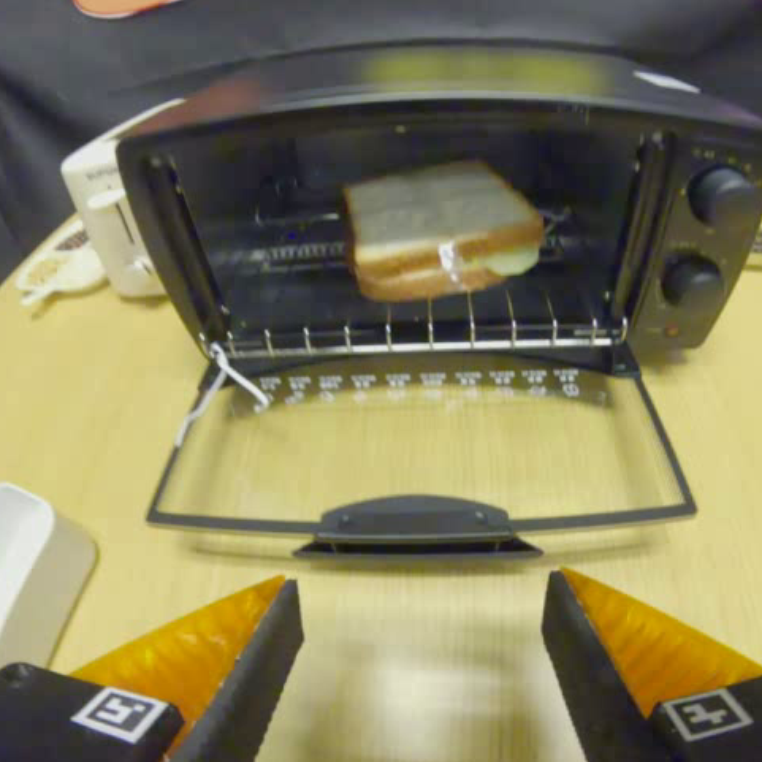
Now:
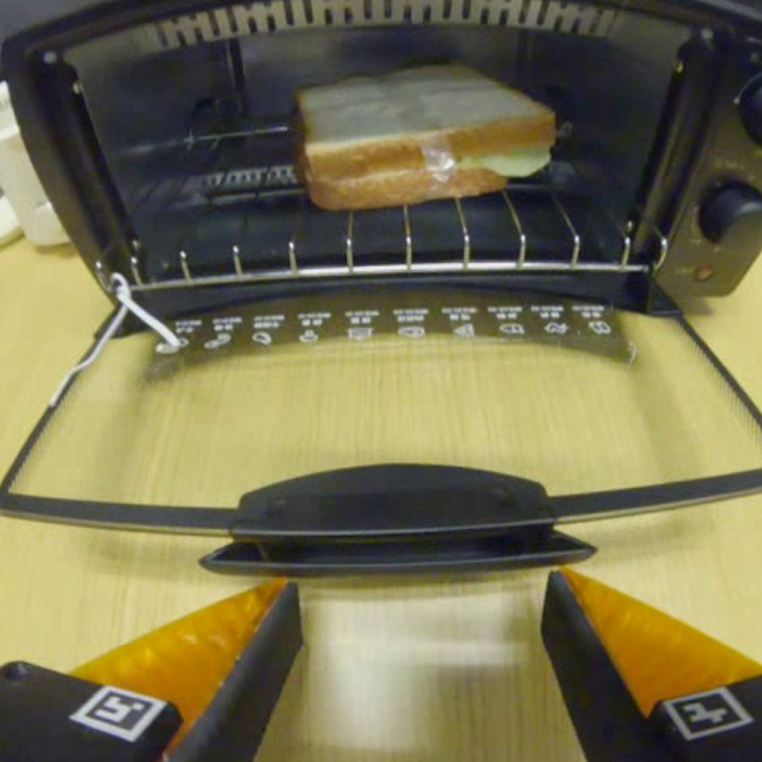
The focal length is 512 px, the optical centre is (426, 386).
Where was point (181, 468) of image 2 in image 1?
[261, 488]
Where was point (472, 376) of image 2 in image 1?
[481, 423]
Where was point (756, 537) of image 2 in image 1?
[704, 548]
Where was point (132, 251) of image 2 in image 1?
[226, 325]
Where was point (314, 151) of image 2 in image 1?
[361, 256]
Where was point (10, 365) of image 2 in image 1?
[106, 403]
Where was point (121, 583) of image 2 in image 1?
[208, 571]
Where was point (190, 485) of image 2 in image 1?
[269, 500]
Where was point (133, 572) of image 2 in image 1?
[218, 563]
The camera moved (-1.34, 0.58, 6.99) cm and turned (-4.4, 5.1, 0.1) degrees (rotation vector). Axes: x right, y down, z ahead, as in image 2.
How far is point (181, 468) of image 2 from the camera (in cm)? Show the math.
Match in image 1: (261, 488)
Lens distortion: too large to triangulate
Estimated depth: about 18.6 cm
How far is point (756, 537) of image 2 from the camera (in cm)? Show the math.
Match in image 1: (704, 548)
Lens distortion: too large to triangulate
Estimated depth: about 16.6 cm
